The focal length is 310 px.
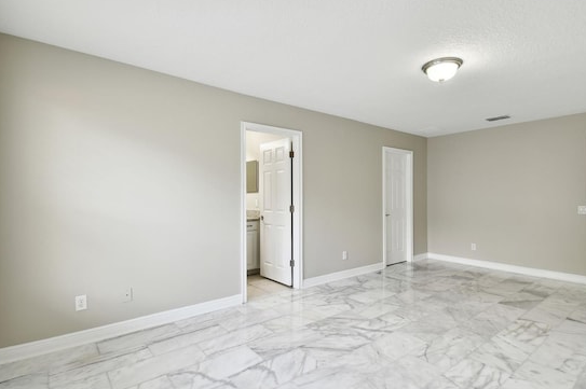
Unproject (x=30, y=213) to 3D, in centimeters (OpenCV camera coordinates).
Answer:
(-209, 16, 260)

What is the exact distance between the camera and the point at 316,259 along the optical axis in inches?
178

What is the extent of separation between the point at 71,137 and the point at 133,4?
1311 mm

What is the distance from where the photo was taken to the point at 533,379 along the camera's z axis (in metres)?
2.10

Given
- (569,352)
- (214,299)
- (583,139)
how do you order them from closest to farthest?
(569,352) < (214,299) < (583,139)

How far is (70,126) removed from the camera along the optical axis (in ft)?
9.05

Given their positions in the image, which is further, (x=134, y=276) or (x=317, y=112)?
(x=317, y=112)

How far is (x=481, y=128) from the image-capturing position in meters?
5.51

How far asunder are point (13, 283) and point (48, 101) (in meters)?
1.47

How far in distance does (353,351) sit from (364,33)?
254cm

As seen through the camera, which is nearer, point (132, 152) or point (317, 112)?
point (132, 152)

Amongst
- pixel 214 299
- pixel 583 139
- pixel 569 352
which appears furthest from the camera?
pixel 583 139

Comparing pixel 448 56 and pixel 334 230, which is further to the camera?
pixel 334 230

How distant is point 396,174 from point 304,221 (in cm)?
247

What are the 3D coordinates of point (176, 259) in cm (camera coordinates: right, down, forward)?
(-119, 67, 328)

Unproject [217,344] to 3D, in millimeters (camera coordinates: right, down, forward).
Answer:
(-650, 1305, 2745)

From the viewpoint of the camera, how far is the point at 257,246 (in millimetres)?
5261

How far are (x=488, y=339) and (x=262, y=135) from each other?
4071mm

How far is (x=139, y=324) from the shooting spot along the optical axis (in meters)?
3.05

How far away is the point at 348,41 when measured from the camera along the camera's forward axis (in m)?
2.49

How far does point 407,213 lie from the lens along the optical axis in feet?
19.7

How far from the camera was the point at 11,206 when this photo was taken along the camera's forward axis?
253 centimetres

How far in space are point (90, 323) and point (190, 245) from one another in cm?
106
